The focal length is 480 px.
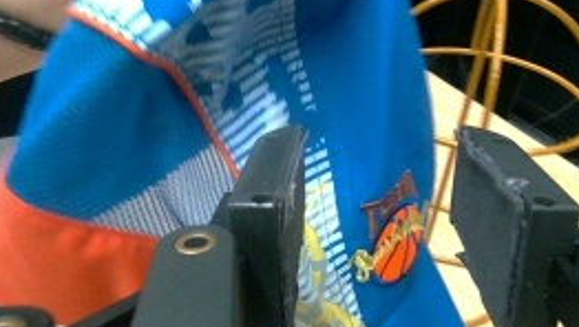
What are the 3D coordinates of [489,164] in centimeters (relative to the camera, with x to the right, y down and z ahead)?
(3.7, 0.0, 8.6)

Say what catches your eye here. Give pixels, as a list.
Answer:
- cap [266,102]

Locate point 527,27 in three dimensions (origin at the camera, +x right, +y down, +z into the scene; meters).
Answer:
(0.739, -0.423, 1.415)

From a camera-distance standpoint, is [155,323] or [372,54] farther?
[372,54]

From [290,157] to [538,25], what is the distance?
1.561 m

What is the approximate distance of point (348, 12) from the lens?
0.505ft

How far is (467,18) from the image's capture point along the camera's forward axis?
1.536m

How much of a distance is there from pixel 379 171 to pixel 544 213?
9.3 cm

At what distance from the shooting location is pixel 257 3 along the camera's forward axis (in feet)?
0.451

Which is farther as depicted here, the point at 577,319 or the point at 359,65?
the point at 359,65

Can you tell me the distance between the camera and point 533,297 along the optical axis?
0.076 meters

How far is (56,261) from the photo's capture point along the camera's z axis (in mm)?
142

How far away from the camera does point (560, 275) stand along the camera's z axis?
71 millimetres

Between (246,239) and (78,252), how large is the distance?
86 mm

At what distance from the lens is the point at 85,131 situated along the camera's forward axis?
0.434 feet

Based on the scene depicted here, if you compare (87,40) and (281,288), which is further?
(87,40)

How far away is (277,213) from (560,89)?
5.624ft

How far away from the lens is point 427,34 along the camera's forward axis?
1558 millimetres
